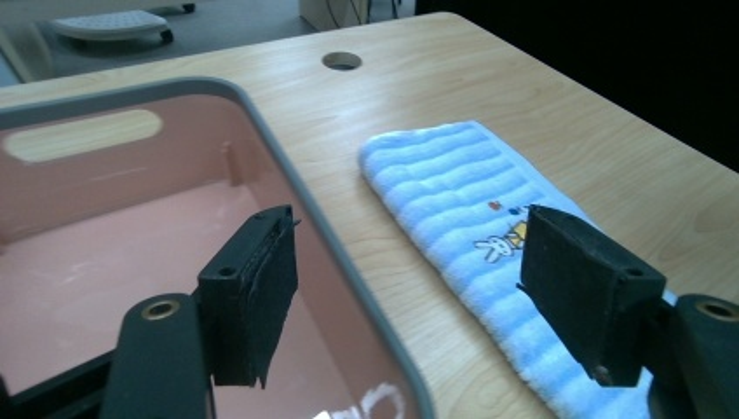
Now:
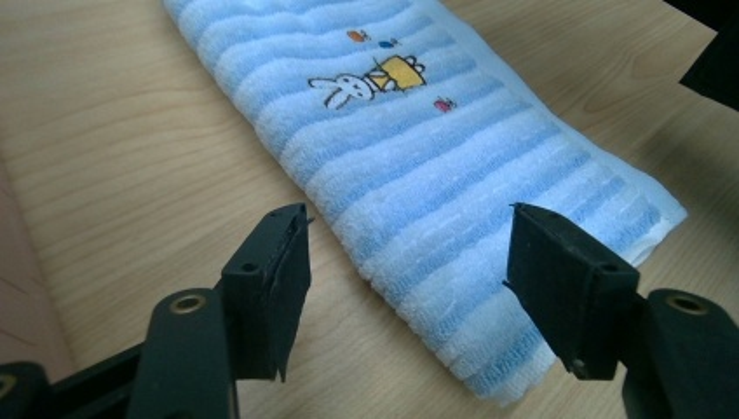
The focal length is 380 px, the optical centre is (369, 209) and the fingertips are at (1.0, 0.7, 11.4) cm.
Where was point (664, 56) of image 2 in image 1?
[723, 212]
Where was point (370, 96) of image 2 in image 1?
[511, 253]
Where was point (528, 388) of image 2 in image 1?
out of view
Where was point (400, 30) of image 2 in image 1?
[521, 200]
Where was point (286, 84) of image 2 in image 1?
[463, 247]
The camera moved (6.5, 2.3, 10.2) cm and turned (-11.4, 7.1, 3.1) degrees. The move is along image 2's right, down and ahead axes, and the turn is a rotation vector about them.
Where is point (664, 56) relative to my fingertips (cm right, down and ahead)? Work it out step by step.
In image 1: (723, 212)
Lens distortion: small
With the camera's turn undone = (723, 212) rotated by (11.4, -7.1, -3.1) degrees = (648, 122)
Shift in y = 122 - 56 = 66 px
Pixels from centre = 122 - 209 = -87 px
Depth = (focal length * move down - pixels from centre * move ahead) / shift = (380 * 2.3 - (-87) * 10.2) / 66 = (874 - (-887.4)) / 66 = 1761.4 / 66 = 26.7 cm
Right of the camera: about 21.0 cm
Down from the camera: about -10.9 cm
From the fingertips = (right, down, depth) - fingertips = (21.0, -10.9, 26.7) - (1.0, 0.7, 11.4) = (20.0, -11.6, 15.3) cm
Between the fingers? no
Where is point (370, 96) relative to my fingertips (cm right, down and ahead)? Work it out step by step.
In image 1: (511, 253)
Lens distortion: small
With the camera's turn undone = (511, 253) rotated by (11.4, -7.1, -3.1) degrees = (459, 171)
Shift in x = 459 - 370 = 89 px
Pixels from centre = 459 - 369 = 90 px
Depth = (focal length * move right - pixels from centre * move ahead) / shift = (380 * 6.5 - 90 * 10.2) / 89 = (2470 - 918) / 89 = 1552 / 89 = 17.4 cm
Right of the camera = (x - centre x) * depth / focal length = (370 - 369) * 17.4 / 380 = 0.0 cm
Down from the camera = (y - centre y) * depth / focal length = (96 - 209) * 17.4 / 380 = -5.2 cm
From the fingertips = (right, down, depth) - fingertips = (0.0, -5.2, 17.4) - (1.0, 0.7, 11.4) = (-1.0, -5.9, 6.0) cm
Between the fingers? no
